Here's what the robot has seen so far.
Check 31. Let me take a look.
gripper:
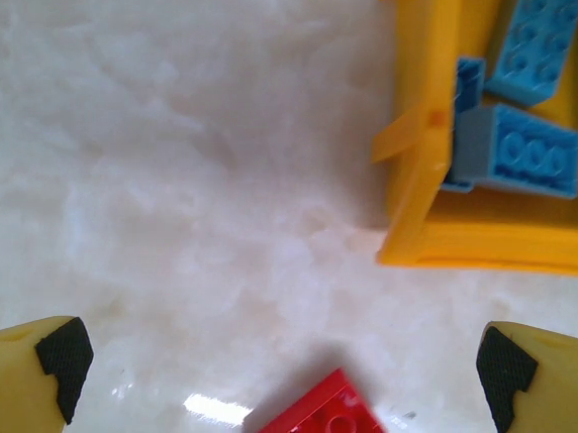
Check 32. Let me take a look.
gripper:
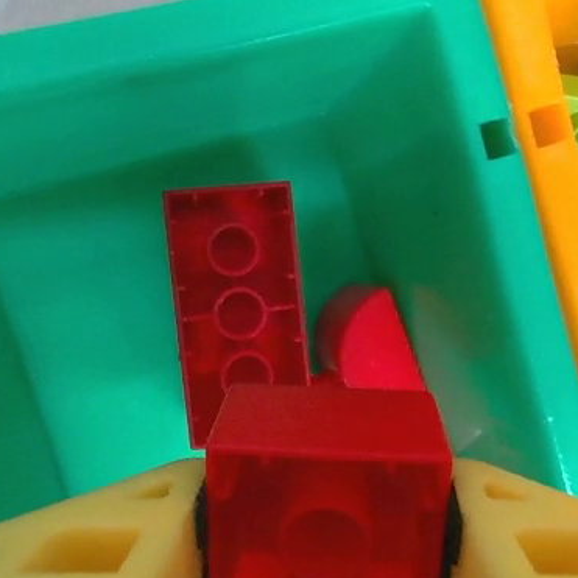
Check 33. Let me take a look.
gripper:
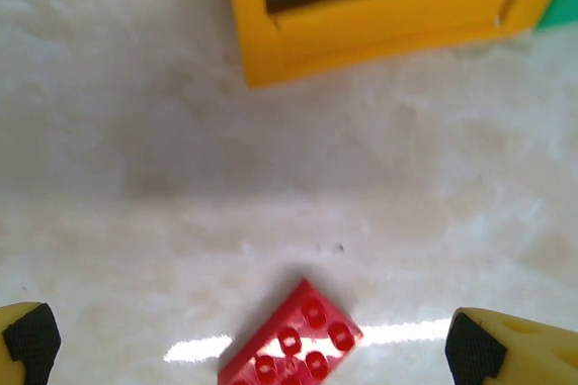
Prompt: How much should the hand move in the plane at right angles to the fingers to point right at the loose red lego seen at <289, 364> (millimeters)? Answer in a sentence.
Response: Slide 17 mm to the right and 77 mm down.

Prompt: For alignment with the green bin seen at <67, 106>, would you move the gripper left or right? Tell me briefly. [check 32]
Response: Left for the green bin seen at <67, 106>.

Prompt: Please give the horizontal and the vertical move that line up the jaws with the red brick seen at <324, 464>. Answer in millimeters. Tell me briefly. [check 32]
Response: About 0 mm to the left and 18 mm up.

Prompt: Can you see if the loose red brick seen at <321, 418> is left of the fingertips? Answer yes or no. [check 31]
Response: no

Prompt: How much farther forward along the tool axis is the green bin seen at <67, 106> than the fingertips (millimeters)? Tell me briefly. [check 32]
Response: Approx. 34 mm.

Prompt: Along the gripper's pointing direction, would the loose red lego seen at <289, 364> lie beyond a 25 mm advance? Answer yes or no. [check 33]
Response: yes

